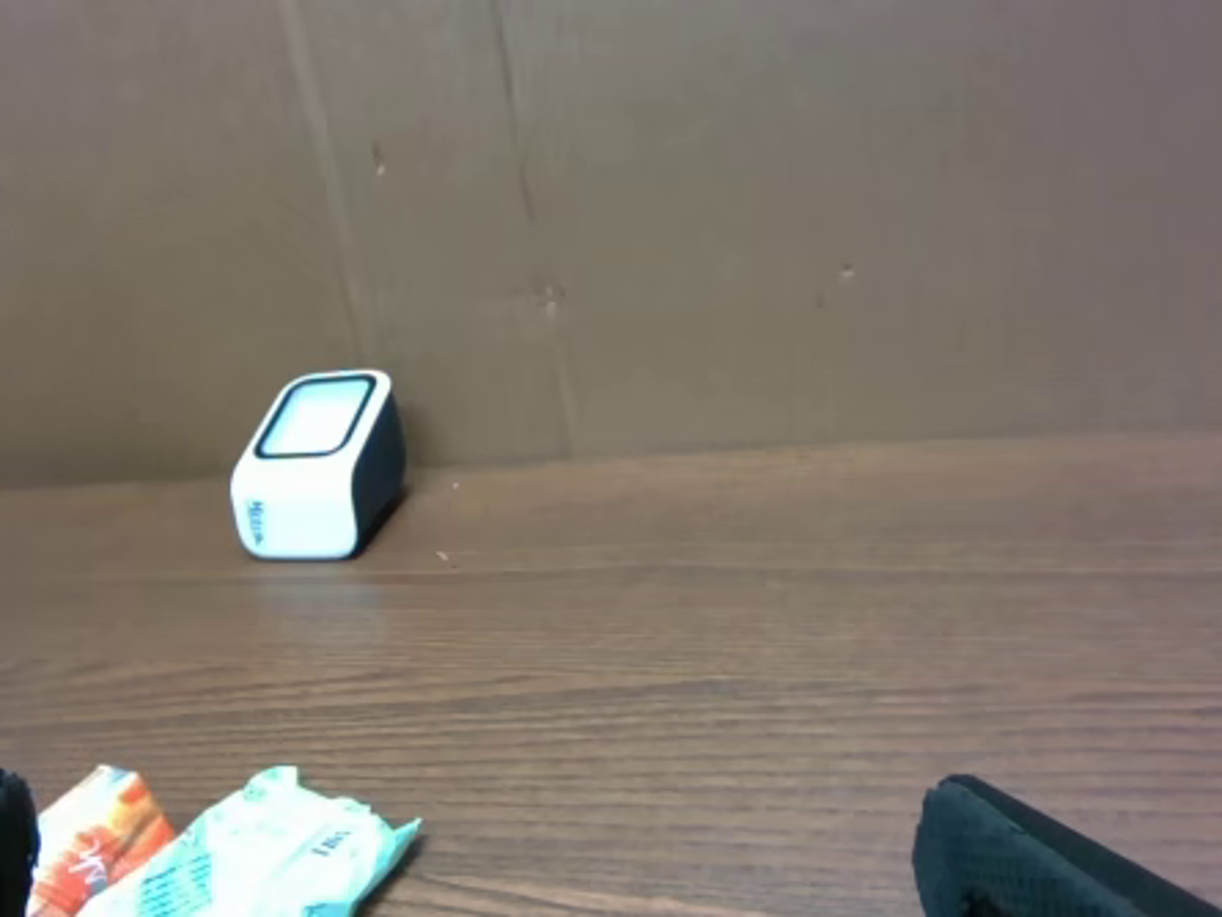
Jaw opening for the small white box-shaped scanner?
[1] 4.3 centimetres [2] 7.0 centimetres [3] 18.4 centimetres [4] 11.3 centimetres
[4]
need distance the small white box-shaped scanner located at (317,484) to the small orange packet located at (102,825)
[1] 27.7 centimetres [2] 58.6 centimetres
[1]
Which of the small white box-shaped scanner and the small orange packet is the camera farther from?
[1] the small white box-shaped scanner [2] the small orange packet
[1]
